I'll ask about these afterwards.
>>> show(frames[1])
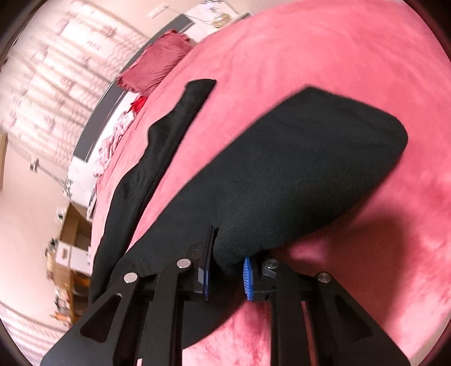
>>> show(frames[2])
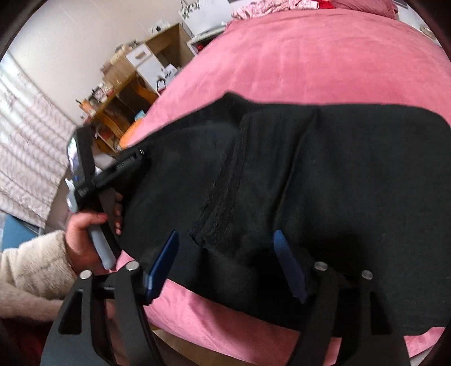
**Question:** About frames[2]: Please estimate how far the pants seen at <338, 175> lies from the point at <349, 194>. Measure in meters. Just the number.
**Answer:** 0.018

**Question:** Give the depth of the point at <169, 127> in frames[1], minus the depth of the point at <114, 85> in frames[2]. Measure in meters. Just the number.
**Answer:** -0.695

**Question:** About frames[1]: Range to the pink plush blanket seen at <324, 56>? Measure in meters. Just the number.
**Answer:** 0.172

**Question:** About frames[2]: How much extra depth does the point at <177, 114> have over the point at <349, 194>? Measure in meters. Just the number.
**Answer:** 0.226

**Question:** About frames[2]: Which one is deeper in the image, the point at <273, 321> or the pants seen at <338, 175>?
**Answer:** pants seen at <338, 175>

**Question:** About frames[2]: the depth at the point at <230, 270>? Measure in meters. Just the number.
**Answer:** 0.119

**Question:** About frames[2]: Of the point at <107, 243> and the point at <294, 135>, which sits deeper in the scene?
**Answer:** point at <107, 243>

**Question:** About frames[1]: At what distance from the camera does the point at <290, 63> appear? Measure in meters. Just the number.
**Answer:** 0.213

